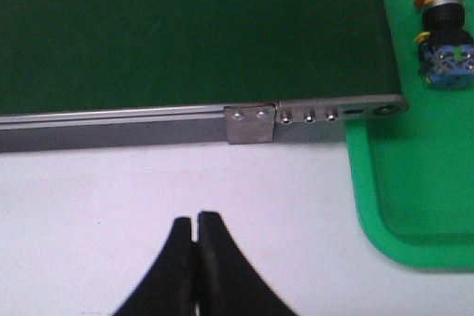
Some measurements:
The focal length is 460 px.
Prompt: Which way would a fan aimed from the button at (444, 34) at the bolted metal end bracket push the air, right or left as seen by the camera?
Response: left

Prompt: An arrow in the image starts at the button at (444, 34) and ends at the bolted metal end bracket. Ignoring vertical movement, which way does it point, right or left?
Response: left

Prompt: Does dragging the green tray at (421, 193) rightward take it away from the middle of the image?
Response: yes

